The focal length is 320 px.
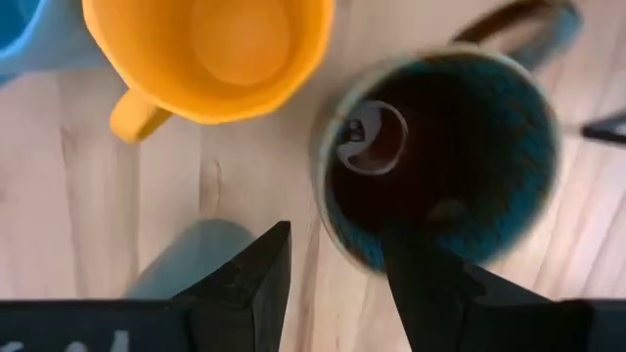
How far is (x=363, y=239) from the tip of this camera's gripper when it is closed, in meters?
0.04

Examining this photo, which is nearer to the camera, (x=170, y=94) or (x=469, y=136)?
(x=170, y=94)

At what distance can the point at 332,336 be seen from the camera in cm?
27.6

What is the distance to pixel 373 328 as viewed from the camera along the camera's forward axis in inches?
10.96

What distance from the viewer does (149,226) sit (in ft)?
0.76

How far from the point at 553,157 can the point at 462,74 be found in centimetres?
5.0

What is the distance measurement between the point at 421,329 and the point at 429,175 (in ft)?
0.44

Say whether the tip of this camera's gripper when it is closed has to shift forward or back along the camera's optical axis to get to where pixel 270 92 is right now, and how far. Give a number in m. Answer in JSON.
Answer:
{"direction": "forward", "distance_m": 0.020}

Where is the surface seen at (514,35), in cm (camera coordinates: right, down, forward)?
(14.4, -9.9, 21.9)

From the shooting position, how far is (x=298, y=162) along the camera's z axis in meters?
0.23

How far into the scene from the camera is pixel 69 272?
236 millimetres

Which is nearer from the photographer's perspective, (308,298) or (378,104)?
(378,104)

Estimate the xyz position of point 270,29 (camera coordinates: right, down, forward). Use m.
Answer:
(-0.026, -0.094, 0.201)

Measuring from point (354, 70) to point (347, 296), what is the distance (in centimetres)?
18.1

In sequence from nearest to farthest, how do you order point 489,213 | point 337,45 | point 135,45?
1. point 135,45
2. point 489,213
3. point 337,45

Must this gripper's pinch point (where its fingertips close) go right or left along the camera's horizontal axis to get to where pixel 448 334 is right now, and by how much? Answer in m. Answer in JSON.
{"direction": "right", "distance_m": 0.018}

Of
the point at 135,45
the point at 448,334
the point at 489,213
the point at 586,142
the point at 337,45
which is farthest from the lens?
the point at 586,142

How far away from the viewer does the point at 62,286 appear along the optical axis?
23.9 cm

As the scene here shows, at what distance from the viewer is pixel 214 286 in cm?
6.1

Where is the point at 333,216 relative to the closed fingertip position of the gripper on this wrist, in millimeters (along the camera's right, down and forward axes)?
(-1, -3, 19)

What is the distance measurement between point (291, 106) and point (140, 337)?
195 millimetres

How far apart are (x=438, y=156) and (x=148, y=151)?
0.632 ft

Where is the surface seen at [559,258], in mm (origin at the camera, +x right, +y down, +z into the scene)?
(222, 73, 278)

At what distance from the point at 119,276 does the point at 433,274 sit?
0.821 ft

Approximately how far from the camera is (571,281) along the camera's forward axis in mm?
286

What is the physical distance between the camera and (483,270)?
0.07 meters

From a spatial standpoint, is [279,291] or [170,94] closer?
[279,291]
